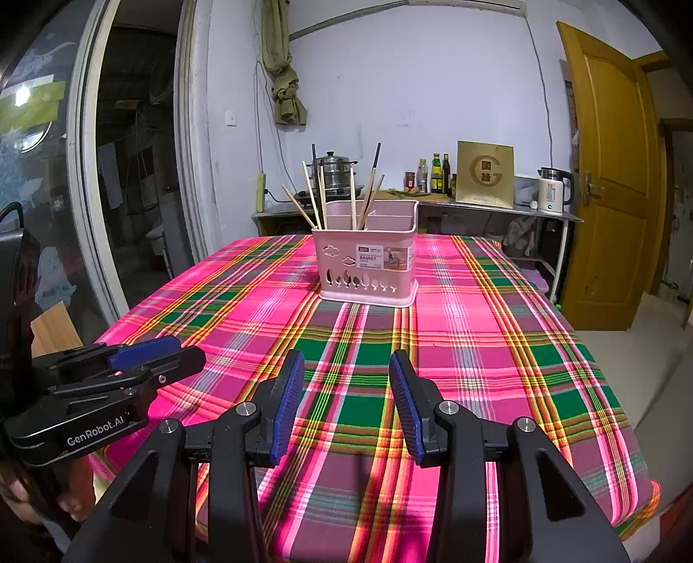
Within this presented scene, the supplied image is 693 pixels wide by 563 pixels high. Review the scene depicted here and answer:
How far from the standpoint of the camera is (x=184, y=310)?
0.414 metres

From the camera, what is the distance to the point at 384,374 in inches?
10.18

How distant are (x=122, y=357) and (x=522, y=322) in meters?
0.432

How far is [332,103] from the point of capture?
1483mm

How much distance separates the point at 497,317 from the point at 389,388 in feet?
0.642

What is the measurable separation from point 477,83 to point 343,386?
1.859 m

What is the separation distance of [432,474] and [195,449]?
16.8 cm

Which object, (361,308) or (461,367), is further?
(361,308)

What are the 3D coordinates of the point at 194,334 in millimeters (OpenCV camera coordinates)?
(-220, 63, 343)

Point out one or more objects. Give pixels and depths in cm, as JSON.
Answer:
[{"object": "steamer pot", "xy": [332, 169], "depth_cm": 139.5}, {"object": "desk", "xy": [476, 346], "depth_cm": 27.8}, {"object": "basket", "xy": [368, 269], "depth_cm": 37.0}]

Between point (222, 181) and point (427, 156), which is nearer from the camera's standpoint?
point (222, 181)

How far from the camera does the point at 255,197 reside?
144.6cm

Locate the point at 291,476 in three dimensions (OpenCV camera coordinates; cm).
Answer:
(-4.0, 14.0, 16.3)

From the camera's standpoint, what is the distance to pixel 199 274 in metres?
0.571

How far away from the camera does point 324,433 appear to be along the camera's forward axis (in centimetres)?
20.0

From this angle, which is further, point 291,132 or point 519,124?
point 291,132

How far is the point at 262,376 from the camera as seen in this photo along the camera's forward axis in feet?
0.875

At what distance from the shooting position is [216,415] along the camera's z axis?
0.704ft
